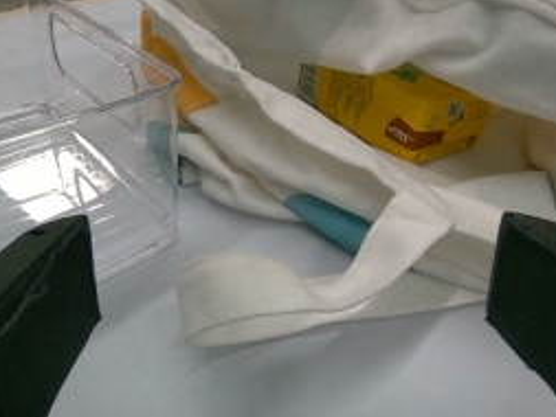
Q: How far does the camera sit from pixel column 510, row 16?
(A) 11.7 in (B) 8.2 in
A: B
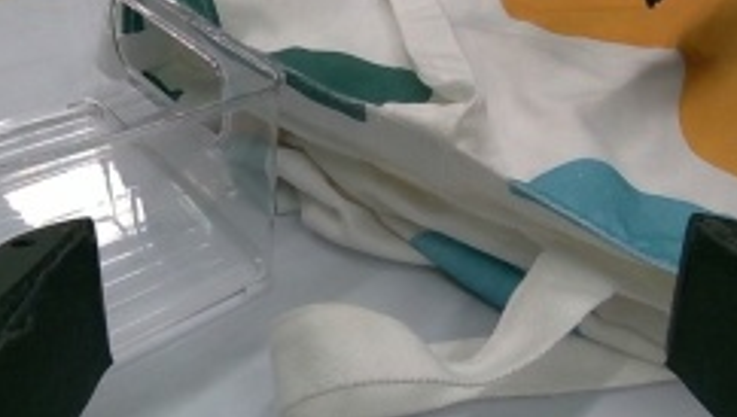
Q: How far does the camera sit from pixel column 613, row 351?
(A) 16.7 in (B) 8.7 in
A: B
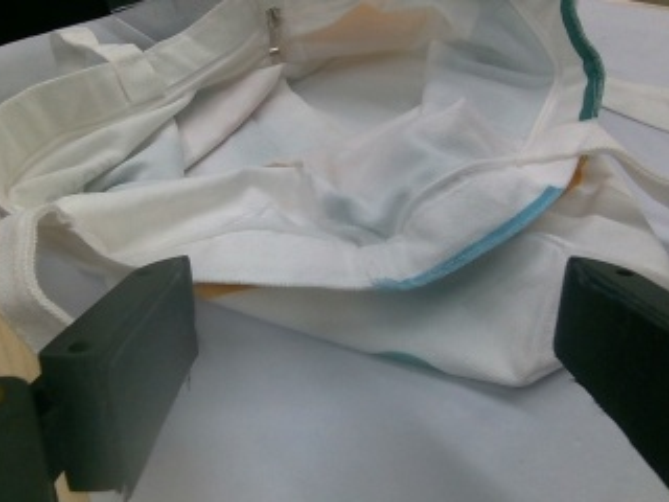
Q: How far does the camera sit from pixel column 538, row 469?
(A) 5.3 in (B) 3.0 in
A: A
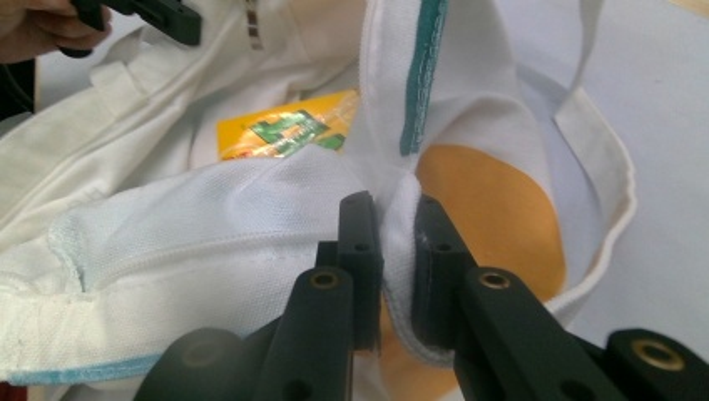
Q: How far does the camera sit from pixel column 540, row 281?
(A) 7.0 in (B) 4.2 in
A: A
